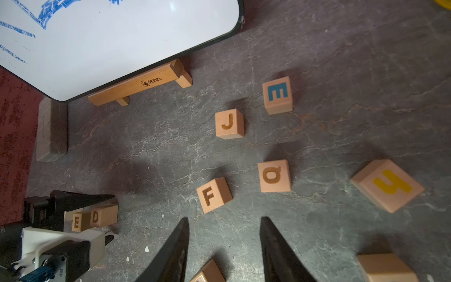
[request] Give me the width of the lettered cube at (273,170), please. Tell me briefly.
[reply] Approximately 3.0 cm.
[request] How far are the whiteboard at (72,44) and the wooden stand at (171,72) from each other? Tell me briefly.
[reply] About 14.9 cm, straight-line.
